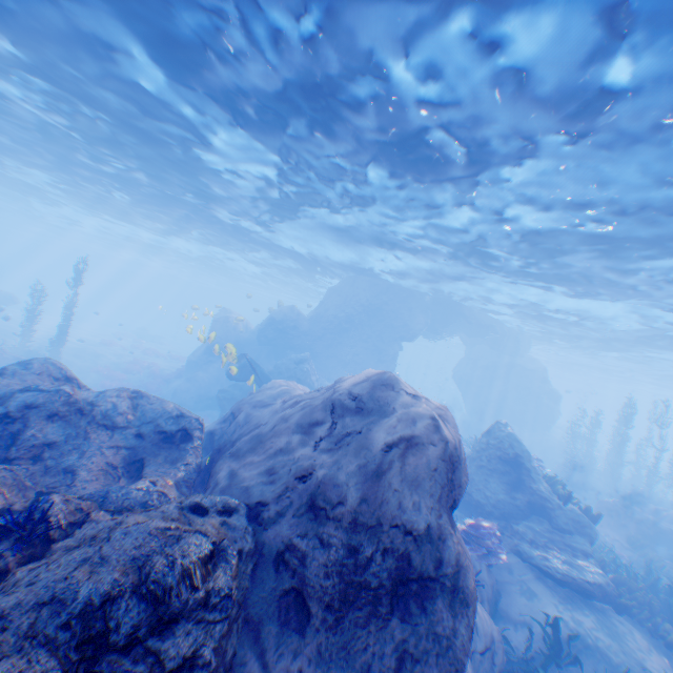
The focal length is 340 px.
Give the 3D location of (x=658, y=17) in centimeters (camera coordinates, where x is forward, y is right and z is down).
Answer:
(568, 544, -538)

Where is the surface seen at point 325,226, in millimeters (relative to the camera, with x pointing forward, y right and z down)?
(19875, -652, -6490)

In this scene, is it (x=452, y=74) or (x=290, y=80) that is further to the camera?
(x=290, y=80)

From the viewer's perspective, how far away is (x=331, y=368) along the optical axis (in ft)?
95.5

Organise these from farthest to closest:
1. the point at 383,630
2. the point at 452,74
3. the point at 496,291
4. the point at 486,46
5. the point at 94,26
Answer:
the point at 496,291 > the point at 94,26 > the point at 452,74 > the point at 486,46 > the point at 383,630

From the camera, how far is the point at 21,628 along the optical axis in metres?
2.33

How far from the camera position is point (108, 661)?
2367 millimetres

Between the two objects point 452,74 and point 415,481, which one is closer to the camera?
point 415,481

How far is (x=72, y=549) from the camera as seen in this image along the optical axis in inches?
127

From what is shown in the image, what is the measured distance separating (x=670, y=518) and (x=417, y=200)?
2269cm

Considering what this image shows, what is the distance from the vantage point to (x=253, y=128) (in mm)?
11984

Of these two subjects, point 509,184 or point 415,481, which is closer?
point 415,481

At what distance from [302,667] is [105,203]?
3455 cm

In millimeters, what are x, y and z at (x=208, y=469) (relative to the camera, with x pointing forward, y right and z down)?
(7586, -2880, 2999)

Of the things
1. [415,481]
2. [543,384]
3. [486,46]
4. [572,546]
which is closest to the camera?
[415,481]

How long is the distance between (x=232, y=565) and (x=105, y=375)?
98.3 ft

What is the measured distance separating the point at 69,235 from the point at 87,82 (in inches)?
2241

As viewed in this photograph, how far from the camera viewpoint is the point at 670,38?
5.93 m

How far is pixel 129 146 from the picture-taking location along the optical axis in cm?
1614

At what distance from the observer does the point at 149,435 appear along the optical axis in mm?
7379

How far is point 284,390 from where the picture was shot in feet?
34.8

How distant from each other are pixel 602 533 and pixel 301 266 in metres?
28.2

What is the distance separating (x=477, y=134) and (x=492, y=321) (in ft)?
84.4
